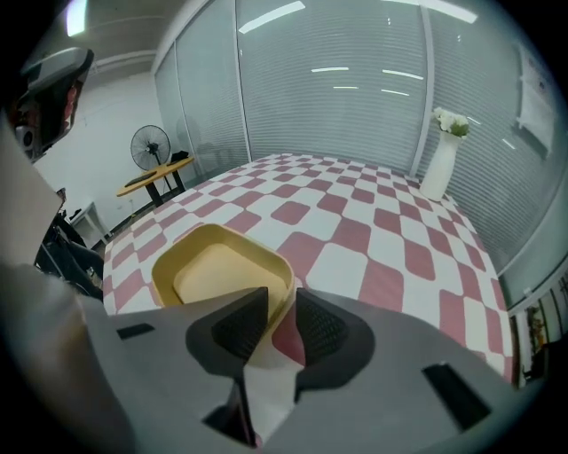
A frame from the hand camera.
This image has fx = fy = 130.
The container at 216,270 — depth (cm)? 15.6 centimetres
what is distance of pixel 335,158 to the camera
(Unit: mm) 660 millimetres
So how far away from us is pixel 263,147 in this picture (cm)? 89.4 centimetres
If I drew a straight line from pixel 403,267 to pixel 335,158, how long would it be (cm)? 65.9 centimetres
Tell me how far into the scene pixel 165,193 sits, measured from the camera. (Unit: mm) 2114 millimetres
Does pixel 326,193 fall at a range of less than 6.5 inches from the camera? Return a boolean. false
